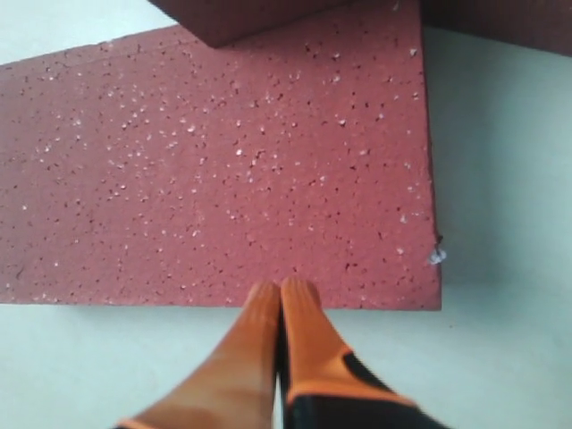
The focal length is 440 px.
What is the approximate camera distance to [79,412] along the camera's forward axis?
0.26 metres

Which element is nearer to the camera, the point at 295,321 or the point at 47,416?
the point at 295,321

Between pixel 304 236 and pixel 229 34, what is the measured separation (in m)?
0.08

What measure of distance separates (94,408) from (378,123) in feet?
0.75

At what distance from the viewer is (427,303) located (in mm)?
151

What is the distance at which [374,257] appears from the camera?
0.16m

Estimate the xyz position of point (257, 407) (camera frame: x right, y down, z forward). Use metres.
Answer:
(-0.004, 0.030, 0.063)

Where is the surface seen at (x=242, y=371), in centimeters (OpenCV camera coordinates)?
(-0.7, 2.9, 7.4)

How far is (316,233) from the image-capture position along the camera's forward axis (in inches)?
6.47

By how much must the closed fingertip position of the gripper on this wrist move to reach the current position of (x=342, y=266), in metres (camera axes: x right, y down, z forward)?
(0.022, -0.006, 0.040)

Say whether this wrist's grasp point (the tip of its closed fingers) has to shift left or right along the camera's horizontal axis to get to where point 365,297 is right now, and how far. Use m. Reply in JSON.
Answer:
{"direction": "right", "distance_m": 0.030}

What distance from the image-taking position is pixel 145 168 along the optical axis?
191 mm

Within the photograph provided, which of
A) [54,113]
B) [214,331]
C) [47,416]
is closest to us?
[54,113]

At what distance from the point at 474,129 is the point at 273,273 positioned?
10.7 cm

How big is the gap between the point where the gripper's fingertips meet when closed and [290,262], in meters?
0.05

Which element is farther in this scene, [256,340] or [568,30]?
[568,30]

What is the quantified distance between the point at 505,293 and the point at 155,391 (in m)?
0.19

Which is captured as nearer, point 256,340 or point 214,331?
point 256,340

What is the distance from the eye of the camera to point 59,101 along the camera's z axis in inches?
8.23

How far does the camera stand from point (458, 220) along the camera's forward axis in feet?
0.63

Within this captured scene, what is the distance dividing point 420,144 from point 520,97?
0.07 m

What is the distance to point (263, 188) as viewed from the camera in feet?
0.56

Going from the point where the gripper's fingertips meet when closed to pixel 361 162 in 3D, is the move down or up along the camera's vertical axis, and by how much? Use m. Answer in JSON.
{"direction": "up", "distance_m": 0.044}

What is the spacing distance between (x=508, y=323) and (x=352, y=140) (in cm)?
10.3

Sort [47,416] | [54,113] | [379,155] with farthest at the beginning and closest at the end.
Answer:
[47,416]
[54,113]
[379,155]

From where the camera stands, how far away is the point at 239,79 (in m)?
0.18

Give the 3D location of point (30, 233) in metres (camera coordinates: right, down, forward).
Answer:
(-0.121, 0.018, 0.212)
